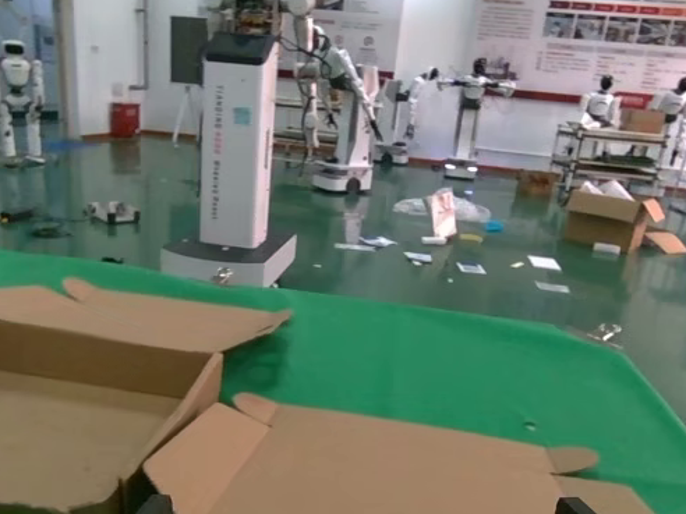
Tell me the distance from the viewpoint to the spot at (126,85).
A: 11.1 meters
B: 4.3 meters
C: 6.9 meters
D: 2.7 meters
C: 6.9 meters
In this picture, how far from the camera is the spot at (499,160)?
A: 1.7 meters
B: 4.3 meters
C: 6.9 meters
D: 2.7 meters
C: 6.9 meters
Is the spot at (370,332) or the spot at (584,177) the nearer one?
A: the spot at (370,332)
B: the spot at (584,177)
A: the spot at (370,332)
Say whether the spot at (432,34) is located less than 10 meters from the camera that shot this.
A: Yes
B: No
A: Yes
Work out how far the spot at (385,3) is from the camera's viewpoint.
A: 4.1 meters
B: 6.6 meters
B: 6.6 meters
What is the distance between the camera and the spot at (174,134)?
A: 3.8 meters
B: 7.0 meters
B: 7.0 meters
